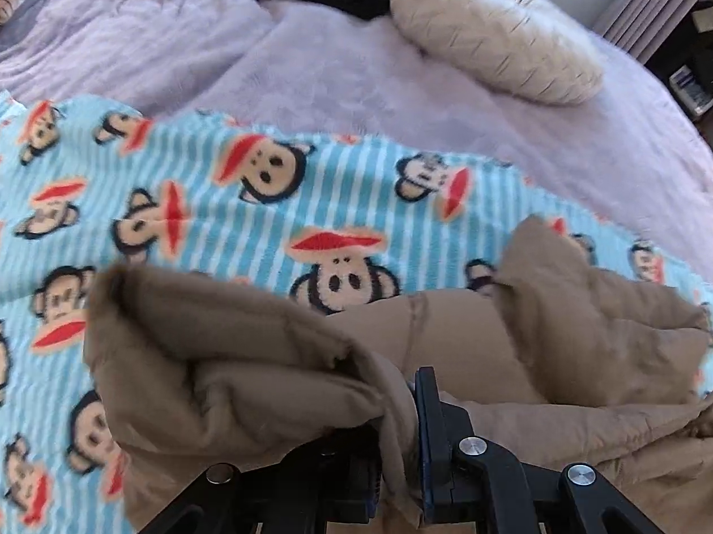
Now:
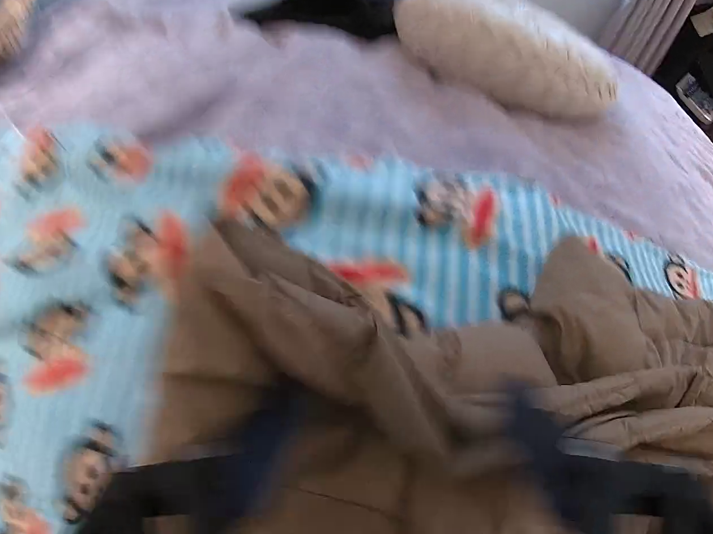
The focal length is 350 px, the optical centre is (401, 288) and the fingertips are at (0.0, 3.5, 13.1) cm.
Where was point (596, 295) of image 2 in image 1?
[554, 271]
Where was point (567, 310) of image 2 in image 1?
[526, 282]
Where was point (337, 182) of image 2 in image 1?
[325, 156]
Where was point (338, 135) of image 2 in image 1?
[329, 112]
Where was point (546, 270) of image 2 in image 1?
[511, 245]
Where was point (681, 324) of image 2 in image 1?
[637, 305]
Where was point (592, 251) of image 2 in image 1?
[556, 230]
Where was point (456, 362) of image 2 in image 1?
[422, 321]
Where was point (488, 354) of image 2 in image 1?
[452, 316]
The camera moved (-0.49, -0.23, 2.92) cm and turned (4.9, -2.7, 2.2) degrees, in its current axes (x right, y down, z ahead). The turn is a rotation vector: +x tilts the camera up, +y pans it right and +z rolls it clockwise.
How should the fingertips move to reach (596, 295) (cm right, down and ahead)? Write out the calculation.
Same point in image 1: (554, 271)
Lens distortion: too large to triangulate
Depth ≈ 18.3 cm
Right of the camera ≈ 11.4 cm
Down from the camera ≈ 0.4 cm
From the fingertips = (right, down, depth) − fingertips = (11.4, 0.4, 18.3) − (0.0, 3.5, 13.1) = (11.4, -3.1, 5.2) cm
Would closing now pinch that exact spot? no
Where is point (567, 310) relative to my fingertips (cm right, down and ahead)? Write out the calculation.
Same point in image 1: (526, 282)
Lens distortion: too large to triangulate
Depth ≈ 18.2 cm
Right of the camera ≈ 9.3 cm
Down from the camera ≈ 1.3 cm
From the fingertips = (right, down, depth) − fingertips = (9.3, 1.3, 18.2) − (0.0, 3.5, 13.1) = (9.3, -2.2, 5.1) cm
Would closing now pinch that exact spot? no
